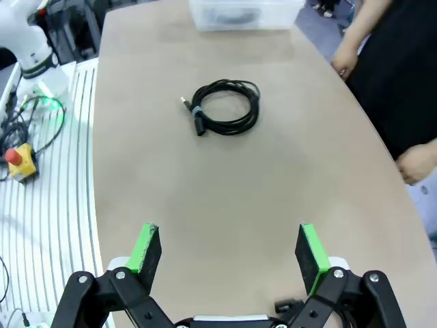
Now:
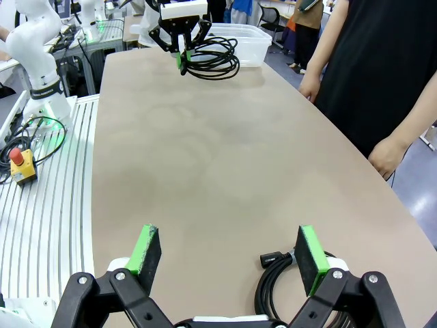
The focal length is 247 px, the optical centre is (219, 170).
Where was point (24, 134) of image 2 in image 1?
[20, 120]
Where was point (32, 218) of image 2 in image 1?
[39, 221]
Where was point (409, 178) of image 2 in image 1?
hidden
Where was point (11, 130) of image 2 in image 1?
[7, 113]
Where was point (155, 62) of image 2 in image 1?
[162, 22]
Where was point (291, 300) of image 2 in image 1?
out of view
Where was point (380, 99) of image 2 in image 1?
[426, 100]
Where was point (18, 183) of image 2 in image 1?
[19, 181]
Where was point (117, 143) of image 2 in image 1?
[118, 149]
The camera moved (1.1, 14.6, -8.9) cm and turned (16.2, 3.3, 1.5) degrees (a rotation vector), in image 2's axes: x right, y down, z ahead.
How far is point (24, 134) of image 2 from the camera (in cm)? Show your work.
In image 1: (20, 120)
Lens distortion: too large to triangulate
Estimated depth ≈ 68.5 cm
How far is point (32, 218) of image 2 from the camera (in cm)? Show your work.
In image 1: (39, 221)
Lens distortion: too large to triangulate
Estimated depth ≈ 49.9 cm
